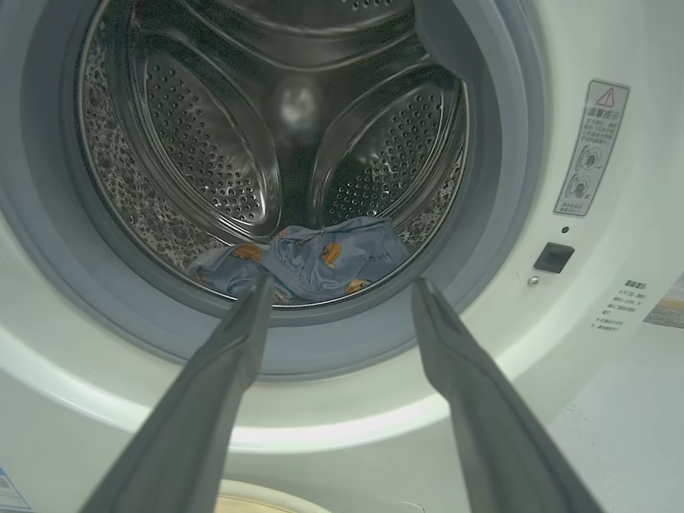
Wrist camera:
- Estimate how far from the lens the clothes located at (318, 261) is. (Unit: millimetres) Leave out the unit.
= 413
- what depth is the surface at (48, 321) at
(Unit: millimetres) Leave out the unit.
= 267
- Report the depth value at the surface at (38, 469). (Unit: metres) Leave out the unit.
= 0.359
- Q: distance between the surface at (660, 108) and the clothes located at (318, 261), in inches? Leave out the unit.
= 12.7
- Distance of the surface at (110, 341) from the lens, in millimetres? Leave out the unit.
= 283
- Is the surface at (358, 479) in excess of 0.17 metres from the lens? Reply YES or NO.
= YES
